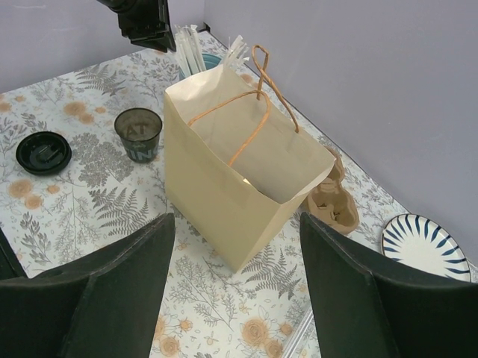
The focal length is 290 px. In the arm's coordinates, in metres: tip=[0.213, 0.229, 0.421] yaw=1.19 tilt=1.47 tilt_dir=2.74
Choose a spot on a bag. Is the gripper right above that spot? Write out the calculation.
Bag: at (224, 194)
Spot straight below the gripper: (193, 329)
Offset right in the picture ≈ 0.017 m
Offset up in the picture ≈ 0.133 m
Picture right, in the arm's axes = (cos(yaw), sin(yaw)) = (cos(1.19), sin(1.19)) = (0.372, 0.928)
Picture up, in the arm's axes = (-sin(yaw), cos(yaw)) = (-0.928, 0.372)
Move = offset right × picture right + offset up × picture up = 0.017 × (0.372, 0.928) + 0.133 × (-0.928, 0.372) = (-0.117, 0.065) m
Goal = tip + move = (0.213, 0.229) + (-0.117, 0.065) = (0.096, 0.294) m
Distance to move = √((-0.117)² + 0.065²) = 0.134 m
Lined up (within 0.02 m)? 0.134 ≥ 0.02, so no
